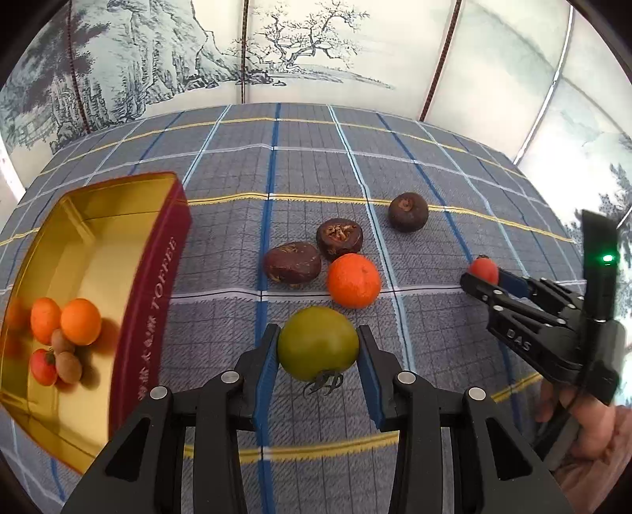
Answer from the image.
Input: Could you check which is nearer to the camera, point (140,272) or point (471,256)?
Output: Point (140,272).
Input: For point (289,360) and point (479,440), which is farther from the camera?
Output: Point (289,360).
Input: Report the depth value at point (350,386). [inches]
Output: 5.6 inches.
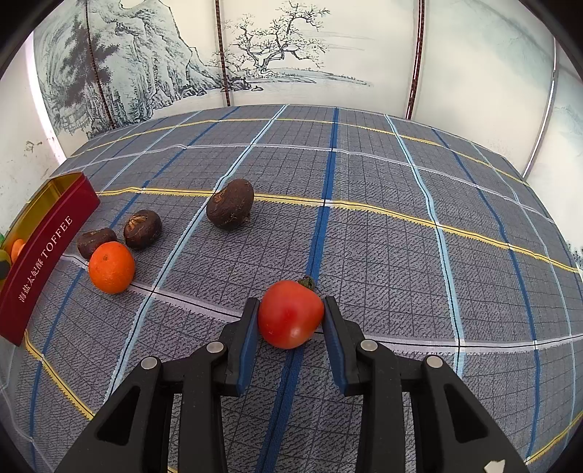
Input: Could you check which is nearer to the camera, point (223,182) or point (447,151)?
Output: Point (223,182).
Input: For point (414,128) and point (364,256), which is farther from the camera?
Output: Point (414,128).
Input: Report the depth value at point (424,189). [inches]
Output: 7.9 inches.
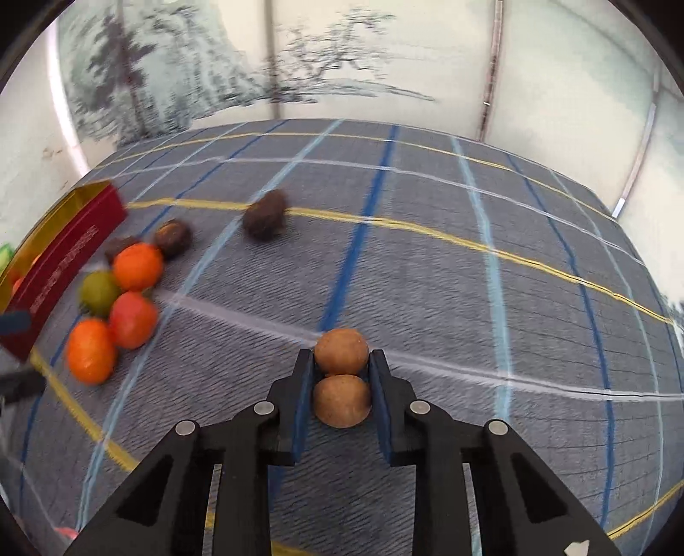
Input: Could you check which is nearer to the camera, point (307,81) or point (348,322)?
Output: Point (348,322).
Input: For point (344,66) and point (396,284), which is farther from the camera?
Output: Point (344,66).
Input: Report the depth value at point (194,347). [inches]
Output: 5.2 inches.
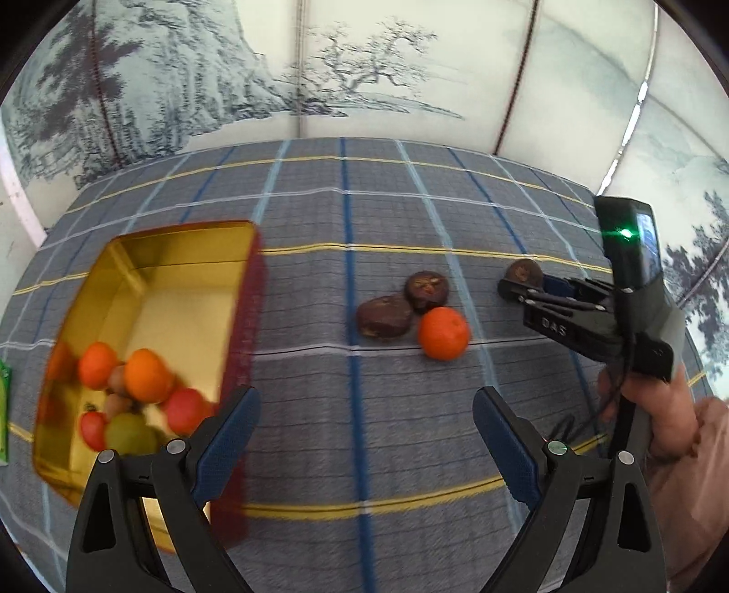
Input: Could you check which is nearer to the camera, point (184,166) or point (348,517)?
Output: Point (348,517).
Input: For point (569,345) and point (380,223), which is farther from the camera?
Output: Point (380,223).
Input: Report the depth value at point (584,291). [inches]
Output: 7.8 inches.
